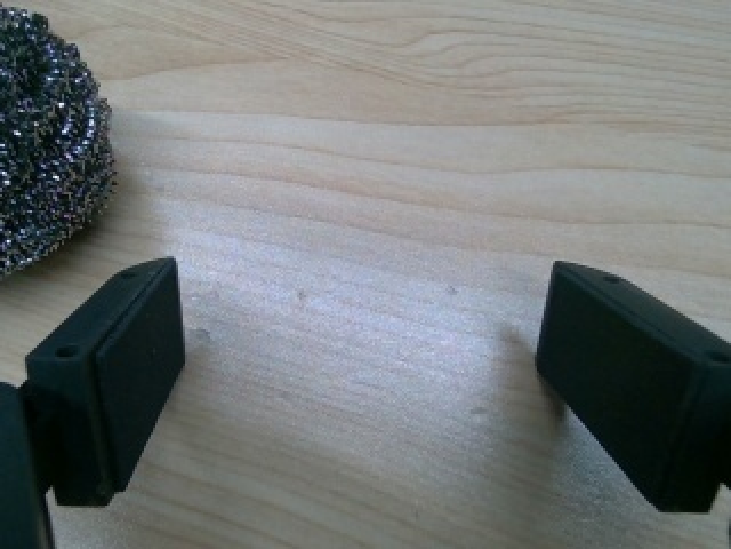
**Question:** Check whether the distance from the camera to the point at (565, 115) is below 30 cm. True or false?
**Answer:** True

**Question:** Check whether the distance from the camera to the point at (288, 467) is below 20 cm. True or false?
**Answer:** True

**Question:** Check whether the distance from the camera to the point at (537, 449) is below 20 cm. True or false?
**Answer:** True

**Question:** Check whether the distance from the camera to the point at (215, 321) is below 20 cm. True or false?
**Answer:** True

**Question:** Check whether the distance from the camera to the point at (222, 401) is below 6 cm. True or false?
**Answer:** False

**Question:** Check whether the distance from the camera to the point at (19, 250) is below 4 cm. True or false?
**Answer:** False

